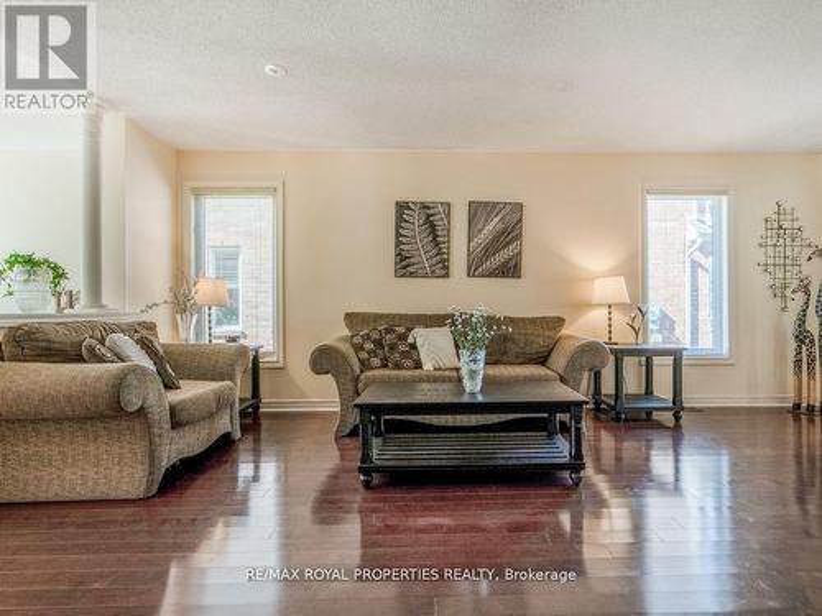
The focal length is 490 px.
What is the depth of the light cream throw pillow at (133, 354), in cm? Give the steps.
Edges: (115, 333), (155, 371)
Real size ≈ 32.2 cm
Size in the image = √((155 − 115)² + (371 − 333)²) = 55 px
Distance from the camera = focal length × real size ÷ size in the image = 490 × 32.2 ÷ 55 = 286.9 cm
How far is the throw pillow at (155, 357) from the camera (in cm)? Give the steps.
Edges: (140, 332), (177, 389)
Real size ≈ 43.1 cm
Size in the image = √((177 − 140)² + (389 − 332)²) = 68 px
Distance from the camera = focal length × real size ÷ size in the image = 490 × 43.1 ÷ 68 = 310.6 cm
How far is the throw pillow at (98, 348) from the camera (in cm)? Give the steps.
Edges: (83, 358), (119, 358)
Real size ≈ 19.8 cm
Size in the image = 119 − 83 = 36 px
Distance from the camera = focal length × real size ÷ size in the image = 490 × 19.8 ÷ 36 = 269.5 cm
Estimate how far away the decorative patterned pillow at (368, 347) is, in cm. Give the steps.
Edges: (364, 330), (372, 369)
Real size ≈ 33.1 cm
Size in the image = √((372 − 364)² + (369 − 330)²) = 40 px
Distance from the camera = focal length × real size ÷ size in the image = 490 × 33.1 ÷ 40 = 405.5 cm
